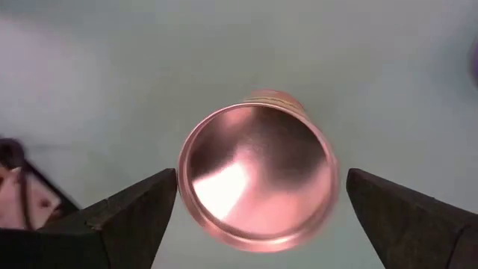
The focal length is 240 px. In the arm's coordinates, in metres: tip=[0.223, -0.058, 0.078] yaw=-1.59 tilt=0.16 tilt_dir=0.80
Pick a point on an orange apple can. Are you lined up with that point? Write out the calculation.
Orange apple can: at (258, 183)
Going straight down, the gripper lands at: (263, 178)
Gap right in the picture ≈ -0.002 m
Gap up in the picture ≈ 0.001 m
Picture right, in the arm's axes = (cos(yaw), sin(yaw)) = (cos(-1.59), sin(-1.59)) = (-0.019, -1.000)
Picture up, in the arm's axes = (-sin(yaw), cos(yaw)) = (1.000, -0.019)
Move = gap right * picture right + gap up * picture up = -0.002 * (-0.019, -1.000) + 0.001 * (1.000, -0.019) = (0.001, 0.002) m
New position = tip + move = (0.223, -0.058) + (0.001, 0.002) = (0.224, -0.056) m
Distance to move = sqrt(0.001^2 + 0.002^2) = 0.002 m
Lined up (within 0.02 m)? 0.002 < 0.02, so yes
